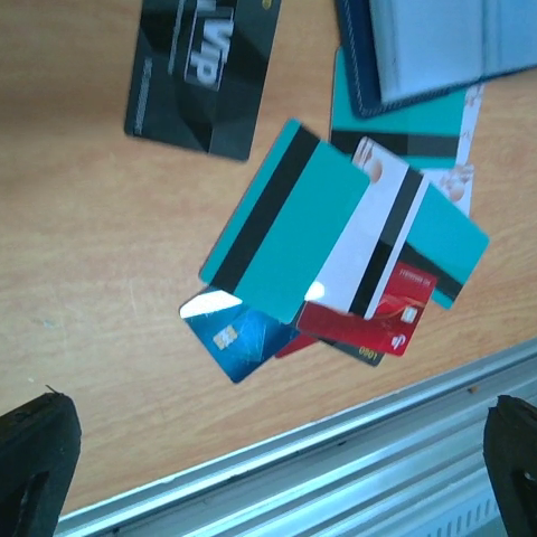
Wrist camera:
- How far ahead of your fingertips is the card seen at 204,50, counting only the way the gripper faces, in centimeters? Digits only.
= 12.2
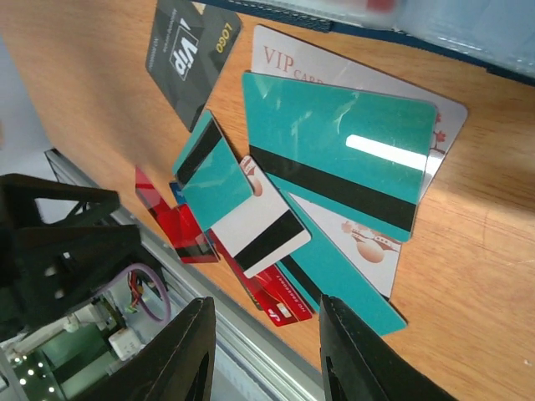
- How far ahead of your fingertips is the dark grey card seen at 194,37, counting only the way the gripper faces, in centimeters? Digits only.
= 10.7
